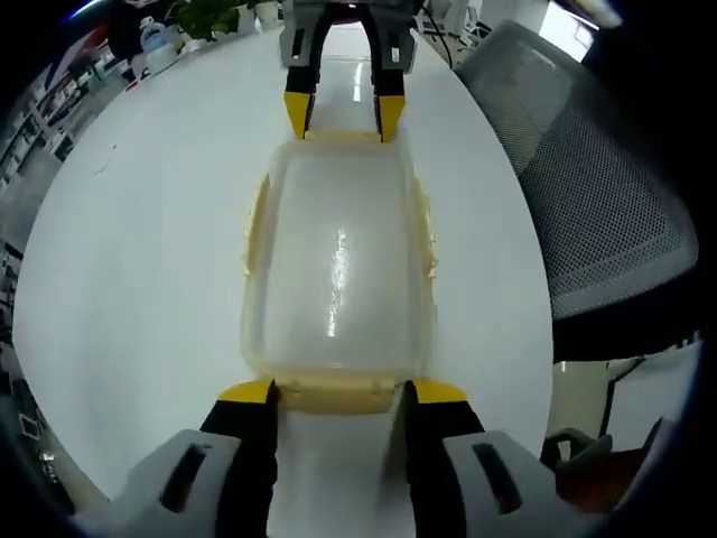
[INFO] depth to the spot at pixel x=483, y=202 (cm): 16.4
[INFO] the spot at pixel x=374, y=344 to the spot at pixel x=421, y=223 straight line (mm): 82
